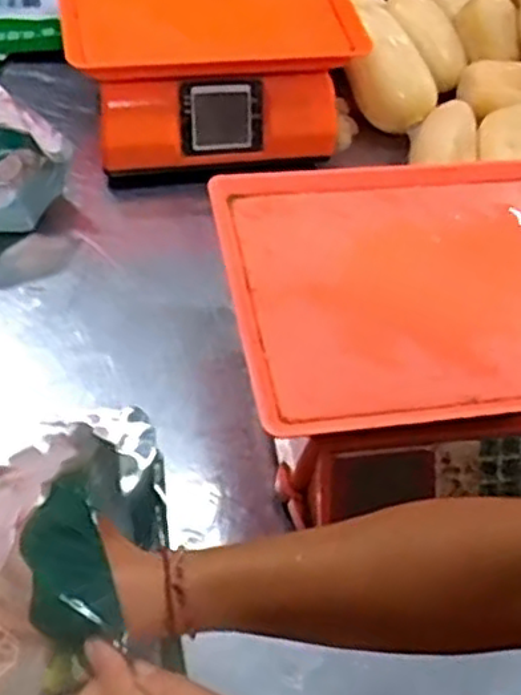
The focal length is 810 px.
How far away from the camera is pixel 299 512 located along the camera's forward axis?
588 mm

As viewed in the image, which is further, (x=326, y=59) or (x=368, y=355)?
(x=326, y=59)

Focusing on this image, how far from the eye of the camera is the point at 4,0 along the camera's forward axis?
0.890 m

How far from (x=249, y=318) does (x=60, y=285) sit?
0.218 metres

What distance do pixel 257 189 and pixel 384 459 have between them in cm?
22.9

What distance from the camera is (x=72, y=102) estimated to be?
0.821 m

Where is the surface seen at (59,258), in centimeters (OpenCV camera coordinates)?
(-18.0, -8.0, 71.9)

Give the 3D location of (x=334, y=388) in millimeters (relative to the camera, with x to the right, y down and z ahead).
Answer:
(48, 27, 536)

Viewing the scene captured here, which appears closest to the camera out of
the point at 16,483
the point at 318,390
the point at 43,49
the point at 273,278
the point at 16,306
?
the point at 16,483

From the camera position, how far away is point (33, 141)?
0.687 metres

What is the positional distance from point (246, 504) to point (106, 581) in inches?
8.73

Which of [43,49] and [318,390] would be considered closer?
[318,390]

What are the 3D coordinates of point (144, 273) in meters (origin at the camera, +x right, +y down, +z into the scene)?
(-0.104, -0.067, 0.723)

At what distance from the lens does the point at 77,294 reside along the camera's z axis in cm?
69.9

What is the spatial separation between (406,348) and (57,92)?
0.488 m

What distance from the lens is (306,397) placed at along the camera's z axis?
1.730 feet

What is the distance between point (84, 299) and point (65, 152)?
131 millimetres

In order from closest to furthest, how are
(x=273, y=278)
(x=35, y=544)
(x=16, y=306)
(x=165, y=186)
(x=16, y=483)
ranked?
(x=35, y=544) < (x=16, y=483) < (x=273, y=278) < (x=16, y=306) < (x=165, y=186)

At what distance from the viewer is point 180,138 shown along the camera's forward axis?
757 mm

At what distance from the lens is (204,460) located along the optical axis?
633 mm

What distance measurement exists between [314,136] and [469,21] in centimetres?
23.5

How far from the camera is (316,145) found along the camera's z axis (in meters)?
0.794
